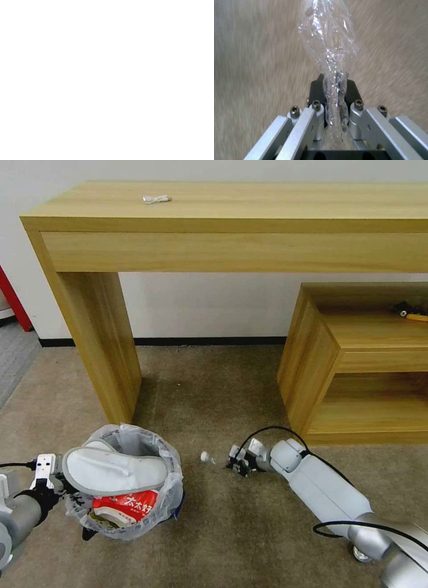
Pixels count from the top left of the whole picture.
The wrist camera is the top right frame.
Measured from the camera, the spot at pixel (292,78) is 202 mm away.
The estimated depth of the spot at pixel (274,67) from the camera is 204 mm.
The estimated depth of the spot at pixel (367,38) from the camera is 246 mm.
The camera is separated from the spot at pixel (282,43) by 218 mm.
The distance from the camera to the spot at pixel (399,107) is 213 mm.
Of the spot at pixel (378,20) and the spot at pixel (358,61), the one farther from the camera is the spot at pixel (378,20).
